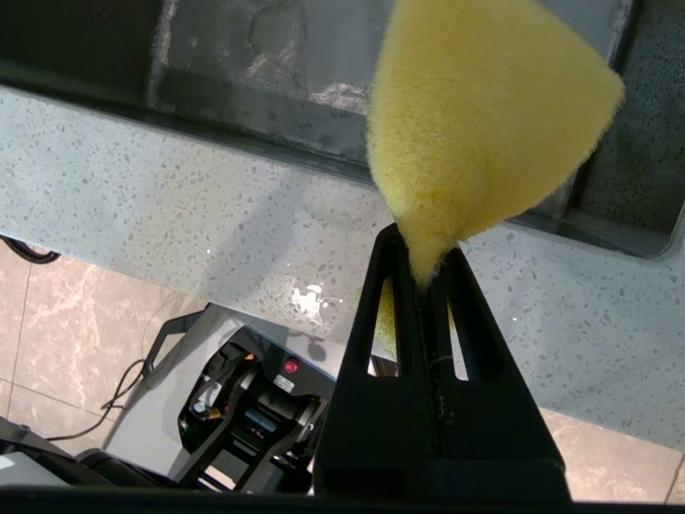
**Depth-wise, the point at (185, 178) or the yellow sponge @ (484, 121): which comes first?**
The yellow sponge @ (484, 121).

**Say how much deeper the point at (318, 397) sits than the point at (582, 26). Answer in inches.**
24.9 inches.

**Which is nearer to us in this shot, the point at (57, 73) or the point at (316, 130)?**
The point at (57, 73).

